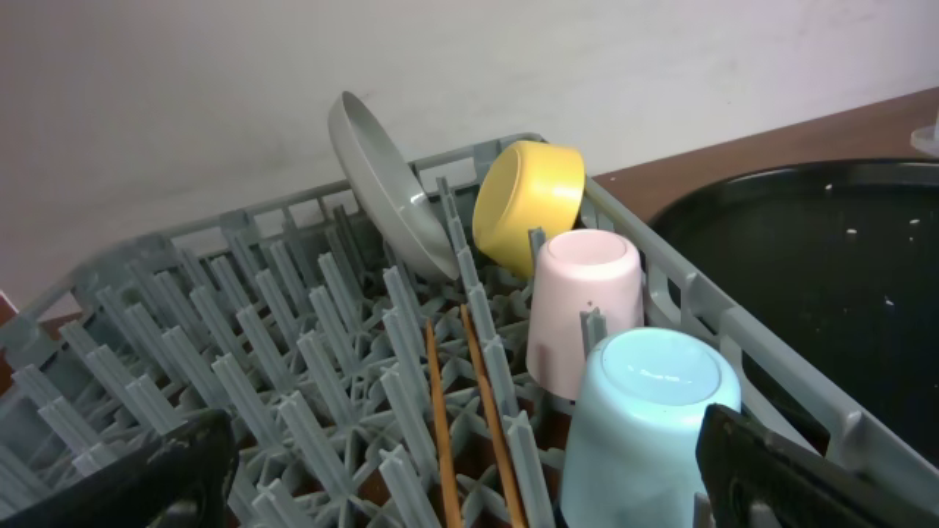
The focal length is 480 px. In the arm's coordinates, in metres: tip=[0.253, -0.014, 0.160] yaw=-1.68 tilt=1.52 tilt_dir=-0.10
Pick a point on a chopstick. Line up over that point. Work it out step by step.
Chopstick: pixel (448, 475)
Spot straight below the gripper: below the picture
Gap right in the picture ~ -0.044 m
Gap up in the picture ~ 0.103 m
Picture right, in the arm's axes = (cos(yaw), sin(yaw)) = (cos(-1.68), sin(-1.68)) = (-0.109, -0.994)
Picture up, in the arm's axes = (-sin(yaw), cos(yaw)) = (0.994, -0.109)
Move = gap right * picture right + gap up * picture up = -0.044 * (-0.109, -0.994) + 0.103 * (0.994, -0.109) = (0.107, 0.033) m
New position = tip + move = (0.253, -0.014) + (0.107, 0.033) = (0.360, 0.019) m
Length of the move = sqrt(0.107**2 + 0.033**2) = 0.112 m
Lined up to begin with (within 0.02 m)? 0.112 >= 0.02, so no
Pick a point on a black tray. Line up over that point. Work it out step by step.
Black tray: pixel (810, 236)
Spot straight below the gripper: below the picture
Gap right in the picture ~ 0.262 m
Gap up in the picture ~ 0.298 m
Picture right, in the arm's axes = (cos(yaw), sin(yaw)) = (cos(-1.68), sin(-1.68)) = (-0.109, -0.994)
Picture up, in the arm's axes = (-sin(yaw), cos(yaw)) = (0.994, -0.109)
Move = gap right * picture right + gap up * picture up = 0.262 * (-0.109, -0.994) + 0.298 * (0.994, -0.109) = (0.268, -0.293) m
New position = tip + move = (0.253, -0.014) + (0.268, -0.293) = (0.521, -0.307) m
Length of the move = sqrt(0.268**2 + (-0.293)**2) = 0.397 m
Lined up to begin with (within 0.02 m)? 0.397 >= 0.02, so no
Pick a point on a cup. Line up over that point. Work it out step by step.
Cup: pixel (656, 376)
Spot straight below the gripper: below the picture
Gap right in the picture ~ 0.060 m
Gap up in the picture ~ 0.071 m
Picture right, in the arm's axes = (cos(yaw), sin(yaw)) = (cos(-1.68), sin(-1.68)) = (-0.109, -0.994)
Picture up, in the arm's axes = (-sin(yaw), cos(yaw)) = (0.994, -0.109)
Move = gap right * picture right + gap up * picture up = 0.060 * (-0.109, -0.994) + 0.071 * (0.994, -0.109) = (0.064, -0.067) m
New position = tip + move = (0.253, -0.014) + (0.064, -0.067) = (0.317, -0.081) m
Length of the move = sqrt(0.064**2 + (-0.067)**2) = 0.093 m
Lined up to begin with (within 0.02 m)? 0.093 >= 0.02, so no
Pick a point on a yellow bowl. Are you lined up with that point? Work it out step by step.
Yellow bowl: pixel (533, 184)
Spot straight below the gripper: below the picture
Gap right in the picture ~ 0.036 m
Gap up in the picture ~ 0.272 m
Picture right, in the arm's axes = (cos(yaw), sin(yaw)) = (cos(-1.68), sin(-1.68)) = (-0.109, -0.994)
Picture up, in the arm's axes = (-sin(yaw), cos(yaw)) = (0.994, -0.109)
Move = gap right * picture right + gap up * picture up = 0.036 * (-0.109, -0.994) + 0.272 * (0.994, -0.109) = (0.266, -0.065) m
New position = tip + move = (0.253, -0.014) + (0.266, -0.065) = (0.519, -0.079) m
Length of the move = sqrt(0.266**2 + (-0.065)**2) = 0.274 m
Lined up (within 0.02 m)? 0.274 >= 0.02, so no
